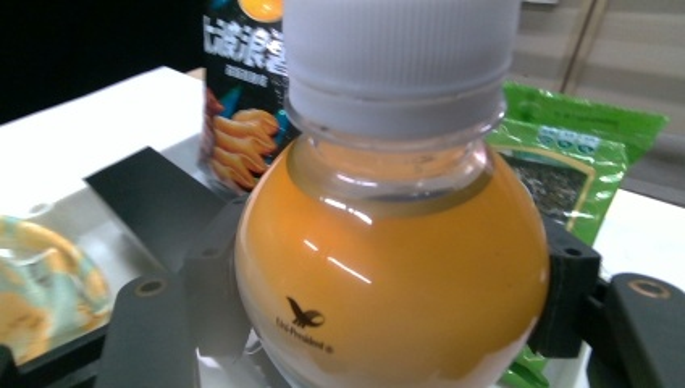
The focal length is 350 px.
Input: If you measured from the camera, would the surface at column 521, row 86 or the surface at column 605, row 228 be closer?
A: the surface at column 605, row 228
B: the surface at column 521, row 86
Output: B
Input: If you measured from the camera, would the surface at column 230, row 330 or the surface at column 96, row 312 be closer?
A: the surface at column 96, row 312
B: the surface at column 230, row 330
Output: B
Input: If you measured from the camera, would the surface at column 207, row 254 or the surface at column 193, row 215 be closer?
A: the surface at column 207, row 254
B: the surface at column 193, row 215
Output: A
